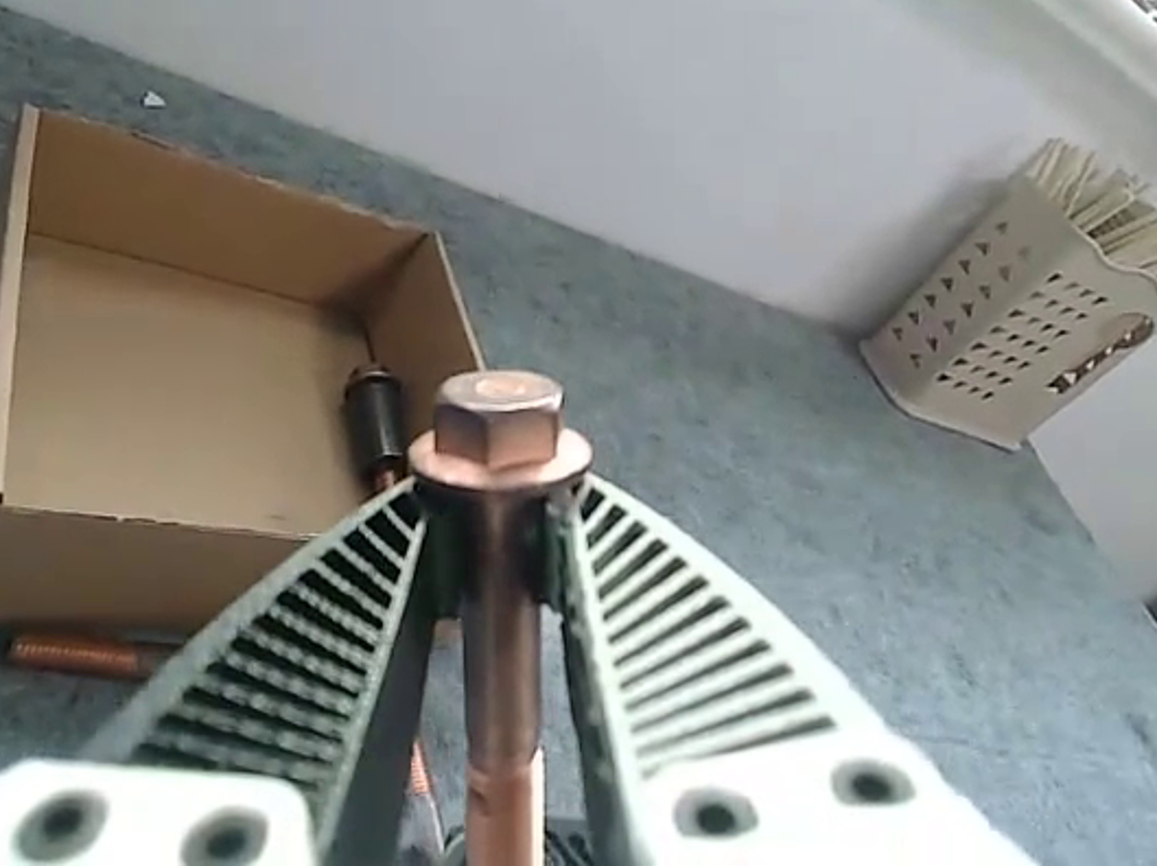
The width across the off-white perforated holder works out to 15.4 centimetres.
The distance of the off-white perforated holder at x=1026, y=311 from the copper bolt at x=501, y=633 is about 58.5 centimetres.
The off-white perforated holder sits 60.9 centimetres from the camera.
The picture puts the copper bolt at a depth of 11.4 centimetres.
